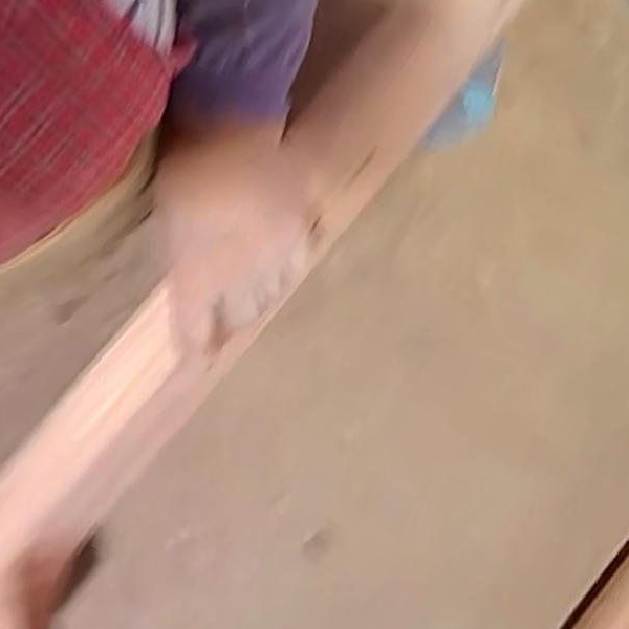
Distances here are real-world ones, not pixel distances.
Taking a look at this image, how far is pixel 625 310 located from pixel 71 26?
461 mm

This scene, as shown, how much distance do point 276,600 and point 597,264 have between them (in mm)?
332

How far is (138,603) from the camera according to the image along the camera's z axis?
1.625 feet

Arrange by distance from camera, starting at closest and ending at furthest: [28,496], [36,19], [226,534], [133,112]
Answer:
[36,19] → [133,112] → [28,496] → [226,534]

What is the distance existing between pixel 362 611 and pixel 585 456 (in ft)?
0.619

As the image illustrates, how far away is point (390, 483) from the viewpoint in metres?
0.526

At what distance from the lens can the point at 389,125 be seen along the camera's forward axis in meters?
0.409

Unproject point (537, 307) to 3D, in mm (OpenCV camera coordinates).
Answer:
(165, -11, 521)

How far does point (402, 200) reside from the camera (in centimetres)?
51.7

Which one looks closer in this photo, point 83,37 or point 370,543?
point 83,37

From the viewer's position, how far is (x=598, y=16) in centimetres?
52.5

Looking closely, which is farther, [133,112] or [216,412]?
[216,412]

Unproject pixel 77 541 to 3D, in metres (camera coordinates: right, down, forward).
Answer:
(-0.147, 0.133, 0.438)

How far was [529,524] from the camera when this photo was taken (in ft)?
1.697

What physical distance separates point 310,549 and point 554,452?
186 millimetres

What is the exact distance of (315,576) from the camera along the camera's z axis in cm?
50.6

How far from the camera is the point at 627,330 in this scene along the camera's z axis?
514mm

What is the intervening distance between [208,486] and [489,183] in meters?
0.313

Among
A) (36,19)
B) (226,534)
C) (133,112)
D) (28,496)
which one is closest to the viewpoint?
(36,19)

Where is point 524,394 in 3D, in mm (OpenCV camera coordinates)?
(150, 51, 514)

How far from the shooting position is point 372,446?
526 millimetres

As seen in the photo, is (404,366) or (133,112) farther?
(404,366)

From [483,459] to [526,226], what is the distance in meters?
0.176
